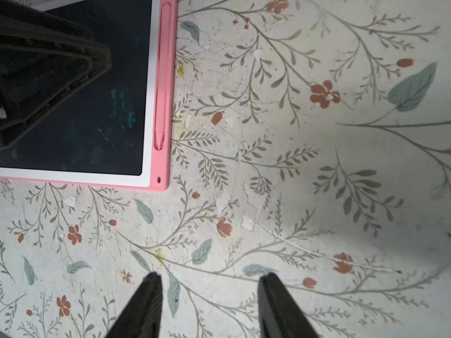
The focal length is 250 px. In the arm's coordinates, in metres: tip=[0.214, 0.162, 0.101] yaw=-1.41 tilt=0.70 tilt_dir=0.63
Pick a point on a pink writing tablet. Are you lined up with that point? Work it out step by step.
Pink writing tablet: at (122, 41)
Spot straight below the gripper: (261, 239)
Error right in the image ~ -0.127 m
Error up in the image ~ 0.161 m
Image right, in the arm's axes = (cos(yaw), sin(yaw)) = (cos(-1.41), sin(-1.41)) = (0.160, -0.987)
Image up, in the arm's axes = (-sin(yaw), cos(yaw)) = (0.987, 0.160)
Move = error right * image right + error up * image up = -0.127 * (0.160, -0.987) + 0.161 * (0.987, 0.160) = (0.139, 0.151) m
Goal = tip + move = (0.214, 0.162) + (0.139, 0.151) = (0.353, 0.313) m
Distance to move = sqrt(0.139**2 + 0.151**2) = 0.205 m
Lined up (within 0.02 m)? 0.205 >= 0.02, so no
